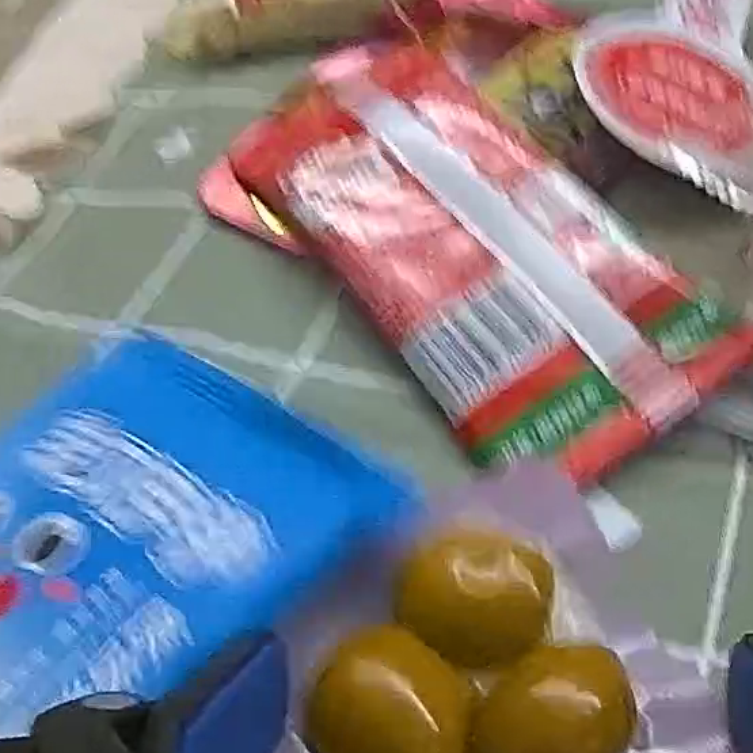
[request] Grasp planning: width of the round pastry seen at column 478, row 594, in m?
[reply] 0.026 m
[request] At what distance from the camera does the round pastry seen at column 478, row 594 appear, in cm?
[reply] 16.1 cm
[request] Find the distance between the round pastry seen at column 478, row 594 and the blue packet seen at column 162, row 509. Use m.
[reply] 0.060 m
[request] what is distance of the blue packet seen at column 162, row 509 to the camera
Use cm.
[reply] 17.5 cm
